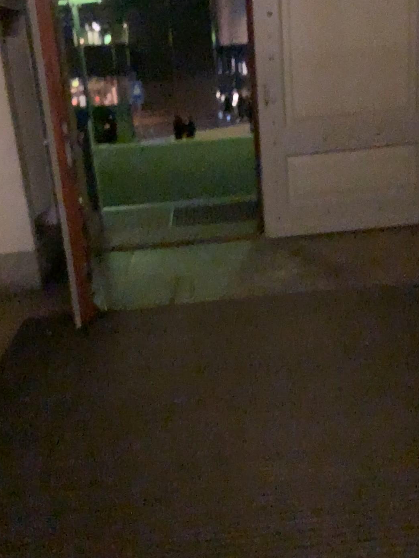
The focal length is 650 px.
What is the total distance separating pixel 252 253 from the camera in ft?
16.0

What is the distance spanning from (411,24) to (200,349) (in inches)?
115

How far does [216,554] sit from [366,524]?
1.61 feet

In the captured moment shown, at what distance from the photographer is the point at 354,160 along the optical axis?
491cm

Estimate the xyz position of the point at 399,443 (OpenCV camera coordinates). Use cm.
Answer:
(73, 63, 251)

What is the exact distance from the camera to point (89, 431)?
2780mm

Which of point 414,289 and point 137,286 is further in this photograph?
point 137,286

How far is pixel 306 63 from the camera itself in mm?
4660

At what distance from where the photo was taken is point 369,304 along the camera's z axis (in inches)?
149

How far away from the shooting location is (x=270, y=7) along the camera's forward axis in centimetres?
455

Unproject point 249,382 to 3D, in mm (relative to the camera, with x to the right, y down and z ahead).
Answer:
(186, 483, 3051)

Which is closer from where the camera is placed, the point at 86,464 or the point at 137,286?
the point at 86,464

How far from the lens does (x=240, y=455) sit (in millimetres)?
2528

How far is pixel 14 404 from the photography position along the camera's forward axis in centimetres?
306

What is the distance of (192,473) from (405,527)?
0.78 metres

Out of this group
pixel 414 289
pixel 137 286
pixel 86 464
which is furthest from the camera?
pixel 137 286

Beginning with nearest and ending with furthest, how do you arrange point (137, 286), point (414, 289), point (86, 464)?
point (86, 464) < point (414, 289) < point (137, 286)

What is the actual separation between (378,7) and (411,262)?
6.14ft

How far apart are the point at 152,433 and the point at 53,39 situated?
2013 millimetres

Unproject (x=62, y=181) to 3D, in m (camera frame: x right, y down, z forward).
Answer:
(-0.79, -0.52, 3.46)

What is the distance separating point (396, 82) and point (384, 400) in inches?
112

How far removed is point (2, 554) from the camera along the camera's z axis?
215 cm
